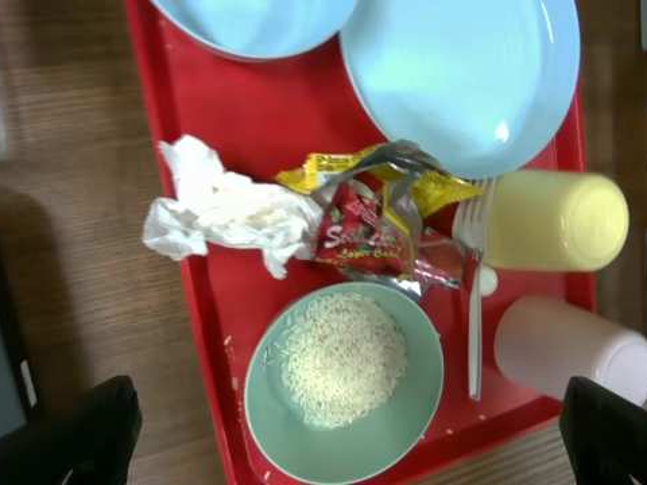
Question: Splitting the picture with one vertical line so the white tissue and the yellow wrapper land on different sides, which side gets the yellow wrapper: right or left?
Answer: Right

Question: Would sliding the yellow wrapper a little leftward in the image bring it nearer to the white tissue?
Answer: Yes

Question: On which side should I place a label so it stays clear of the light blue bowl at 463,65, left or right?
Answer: Left

